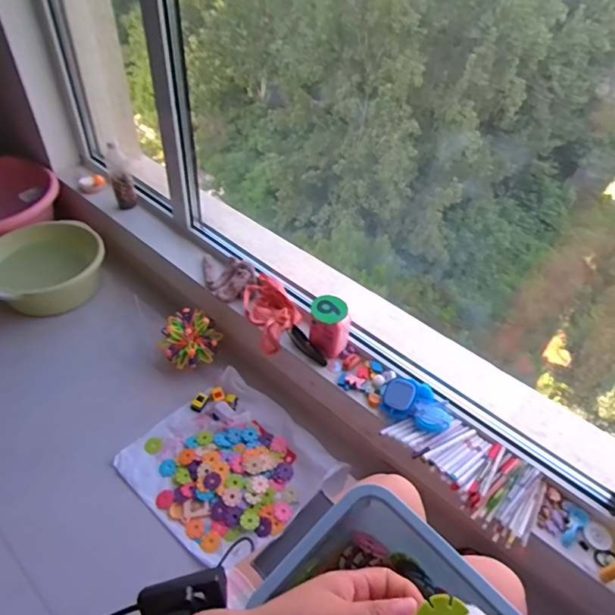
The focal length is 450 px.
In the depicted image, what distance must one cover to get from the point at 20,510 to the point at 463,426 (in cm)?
108.5

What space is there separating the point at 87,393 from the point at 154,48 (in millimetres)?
943

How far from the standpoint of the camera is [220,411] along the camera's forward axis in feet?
4.015

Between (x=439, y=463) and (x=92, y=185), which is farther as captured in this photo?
(x=92, y=185)

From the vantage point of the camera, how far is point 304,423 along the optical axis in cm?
121.6

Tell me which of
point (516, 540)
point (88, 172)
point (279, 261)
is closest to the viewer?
point (516, 540)

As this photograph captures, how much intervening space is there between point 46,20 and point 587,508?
2.035 m

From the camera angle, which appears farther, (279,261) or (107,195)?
(107,195)

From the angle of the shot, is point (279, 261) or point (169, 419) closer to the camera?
point (169, 419)

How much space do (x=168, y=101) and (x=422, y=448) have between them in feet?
3.603

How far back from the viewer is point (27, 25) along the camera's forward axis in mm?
1453

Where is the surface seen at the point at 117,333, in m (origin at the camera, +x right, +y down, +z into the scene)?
(-0.588, 0.081, 1.391)

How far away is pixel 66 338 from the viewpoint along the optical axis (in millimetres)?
1404

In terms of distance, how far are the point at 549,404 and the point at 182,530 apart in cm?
96.3

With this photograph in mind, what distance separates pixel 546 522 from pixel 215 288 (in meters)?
0.998

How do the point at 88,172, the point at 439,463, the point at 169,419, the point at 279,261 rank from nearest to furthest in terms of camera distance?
the point at 439,463 → the point at 169,419 → the point at 279,261 → the point at 88,172

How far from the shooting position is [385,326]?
1.262 meters

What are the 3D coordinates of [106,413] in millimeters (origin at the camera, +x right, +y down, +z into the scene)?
(-559, 294, 1253)

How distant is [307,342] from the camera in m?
1.240

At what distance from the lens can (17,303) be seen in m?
1.409

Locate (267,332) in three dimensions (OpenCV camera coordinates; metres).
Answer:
(-0.108, 0.069, 1.228)

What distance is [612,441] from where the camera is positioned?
1116 millimetres

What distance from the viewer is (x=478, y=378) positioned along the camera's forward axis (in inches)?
47.19
